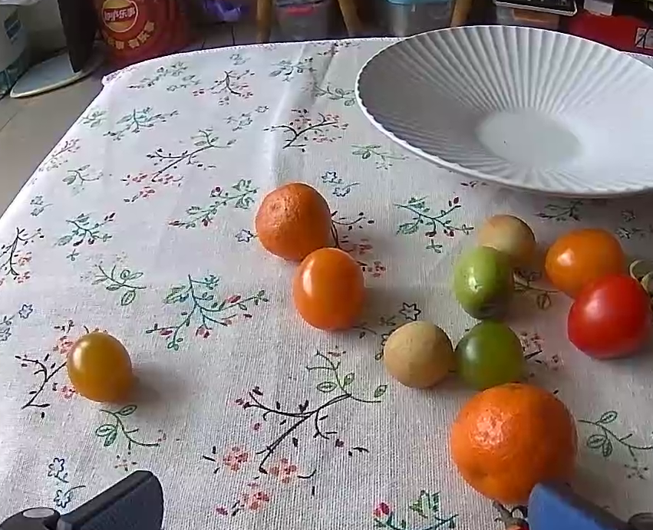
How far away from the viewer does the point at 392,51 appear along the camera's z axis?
359 mm

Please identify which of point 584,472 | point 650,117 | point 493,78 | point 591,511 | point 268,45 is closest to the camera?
point 591,511

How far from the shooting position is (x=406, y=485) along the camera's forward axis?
19.1cm

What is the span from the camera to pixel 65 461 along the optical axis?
20.8 cm

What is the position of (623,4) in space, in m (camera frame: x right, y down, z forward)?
(0.661, -0.624, 1.086)

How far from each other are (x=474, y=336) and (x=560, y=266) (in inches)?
2.42

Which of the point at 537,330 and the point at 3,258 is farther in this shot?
the point at 3,258

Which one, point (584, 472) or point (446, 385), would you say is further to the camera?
point (446, 385)

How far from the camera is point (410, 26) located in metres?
1.235

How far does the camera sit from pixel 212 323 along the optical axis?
25.5cm

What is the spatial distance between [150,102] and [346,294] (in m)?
0.283

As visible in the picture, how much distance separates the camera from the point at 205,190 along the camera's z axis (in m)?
0.331

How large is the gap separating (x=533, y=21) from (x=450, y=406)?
1.206 meters

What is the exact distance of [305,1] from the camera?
1221 millimetres

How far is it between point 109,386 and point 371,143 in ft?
0.702

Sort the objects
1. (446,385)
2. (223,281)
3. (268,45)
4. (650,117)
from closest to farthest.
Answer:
(446,385) → (223,281) → (650,117) → (268,45)

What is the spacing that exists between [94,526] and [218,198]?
0.239m

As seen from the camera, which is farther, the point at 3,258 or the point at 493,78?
the point at 493,78

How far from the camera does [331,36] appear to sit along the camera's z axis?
1290mm

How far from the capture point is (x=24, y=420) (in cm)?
22.4

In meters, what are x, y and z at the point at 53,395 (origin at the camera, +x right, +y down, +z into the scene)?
(-0.124, 0.055, 0.233)

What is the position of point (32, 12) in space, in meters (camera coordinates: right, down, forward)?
(-0.824, -0.744, 1.357)

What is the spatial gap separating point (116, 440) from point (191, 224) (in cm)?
13.3
